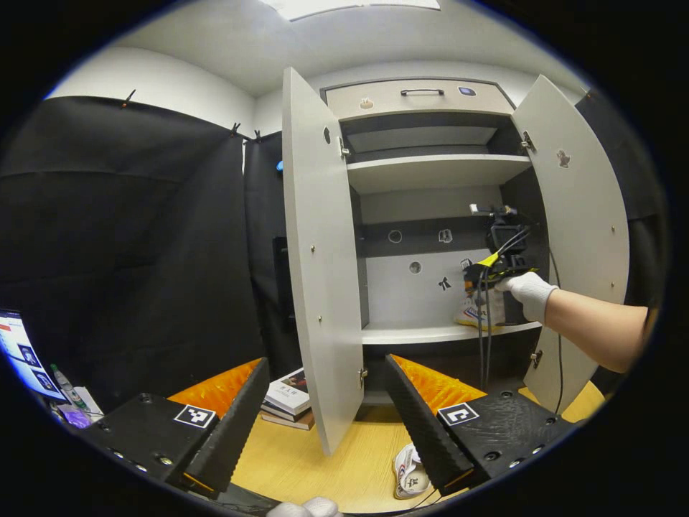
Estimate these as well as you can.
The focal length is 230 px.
1. please estimate depth for the shoe cabinet at pixel (433, 172)
(in cm)
51.0
2. Please estimate how far the shoe cabinet at pixel (433, 172) lies from the spot at pixel (436, 304). (in cm)
44.5
3. I'd like the distance from the camera to the spot at pixel (436, 304). (in cm)
67.8
